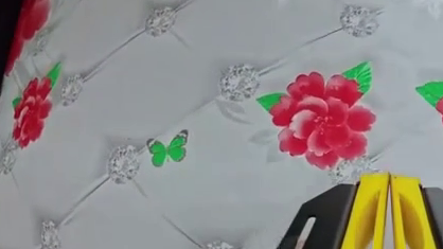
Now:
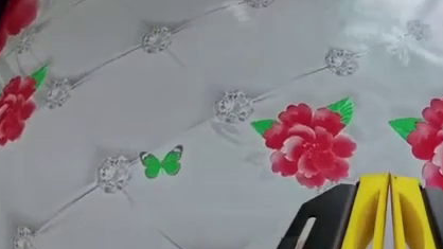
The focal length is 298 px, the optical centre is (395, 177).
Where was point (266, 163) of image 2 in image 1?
[273, 142]
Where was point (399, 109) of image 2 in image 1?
[427, 73]
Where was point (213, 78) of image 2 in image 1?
[217, 54]
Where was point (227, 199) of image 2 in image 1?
[233, 183]
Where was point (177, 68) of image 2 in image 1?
[181, 47]
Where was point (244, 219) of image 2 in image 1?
[251, 204]
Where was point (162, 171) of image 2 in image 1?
[168, 158]
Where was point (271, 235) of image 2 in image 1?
[280, 221]
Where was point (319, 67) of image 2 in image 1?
[333, 29]
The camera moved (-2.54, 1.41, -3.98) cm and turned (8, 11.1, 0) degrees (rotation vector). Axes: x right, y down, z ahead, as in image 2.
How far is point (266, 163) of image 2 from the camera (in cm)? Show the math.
Same point in image 1: (273, 142)
Lens distortion: too large to triangulate
Estimated depth ≈ 23.9 cm
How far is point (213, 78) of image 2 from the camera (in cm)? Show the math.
Same point in image 1: (217, 54)
Lens distortion: too large to triangulate
Estimated depth ≈ 23.5 cm
